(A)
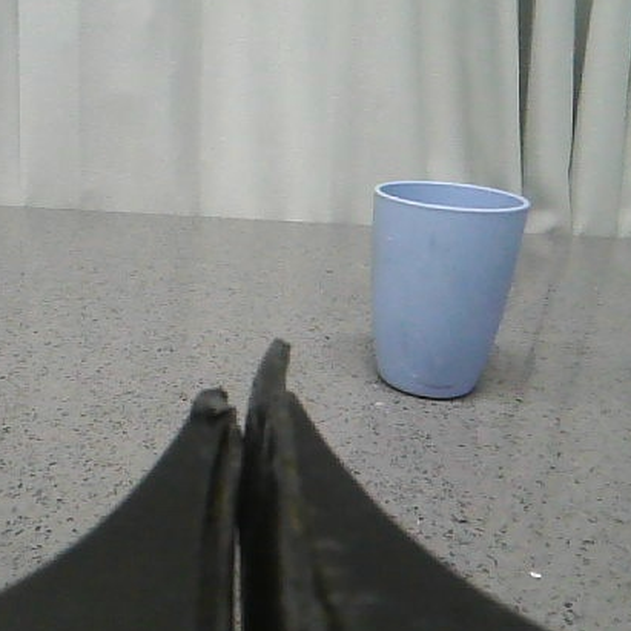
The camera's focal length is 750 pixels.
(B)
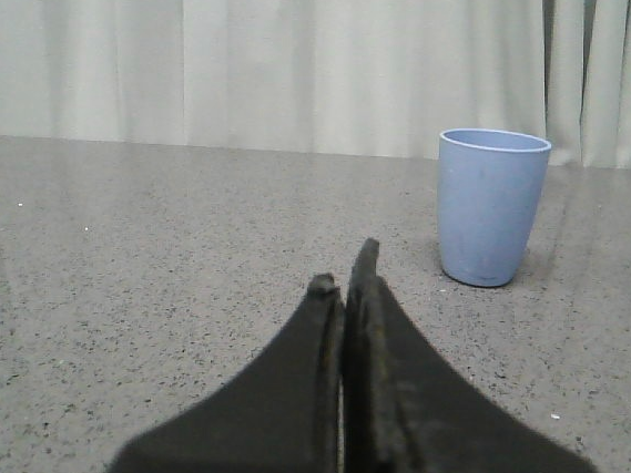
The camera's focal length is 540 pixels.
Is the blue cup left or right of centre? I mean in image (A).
right

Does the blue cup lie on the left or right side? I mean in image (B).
right

